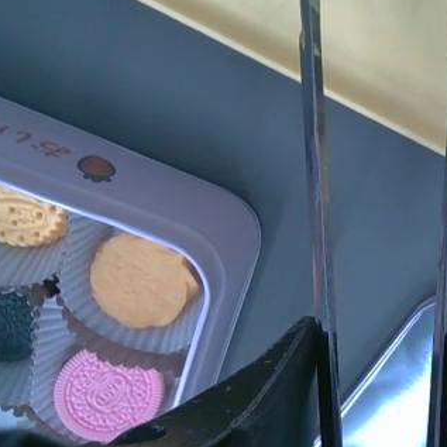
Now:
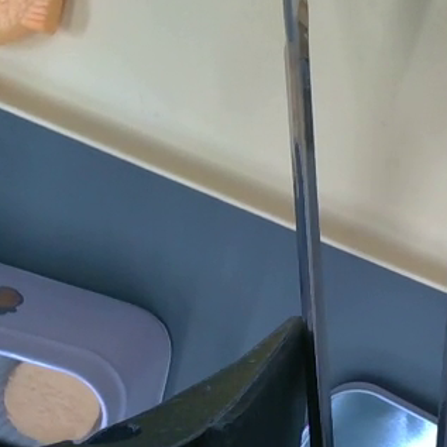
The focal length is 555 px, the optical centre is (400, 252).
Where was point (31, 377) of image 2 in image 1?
[118, 255]
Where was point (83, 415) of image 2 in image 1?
[169, 300]
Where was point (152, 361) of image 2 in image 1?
[247, 251]
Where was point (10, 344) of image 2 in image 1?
[112, 212]
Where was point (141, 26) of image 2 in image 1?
out of view
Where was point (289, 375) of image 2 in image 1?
on the gripper
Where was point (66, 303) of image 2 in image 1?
[160, 180]
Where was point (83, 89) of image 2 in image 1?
out of view
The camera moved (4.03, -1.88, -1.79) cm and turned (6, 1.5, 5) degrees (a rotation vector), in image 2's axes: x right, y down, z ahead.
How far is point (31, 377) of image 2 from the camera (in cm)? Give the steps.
Same point in image 1: (118, 255)
Lens distortion: too large to triangulate
Depth by eye ~ 23.5 cm
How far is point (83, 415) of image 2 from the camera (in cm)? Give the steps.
Same point in image 1: (169, 300)
Lens distortion: small
With the camera's turn undone = (169, 300) rotated by (-6, -1.5, -5) degrees = (156, 381)
Parallax in x = 156 - 83 = 73 px
Pixels from centre = 156 - 400 = -244 px
Depth = (focal length * move right - pixels from centre * move ahead) / parallax = (555 * 4.03 - (-244) * (-1.79)) / 73 = (2236.65 - 436.76) / 73 = 1799.89 / 73 = 24.7 cm
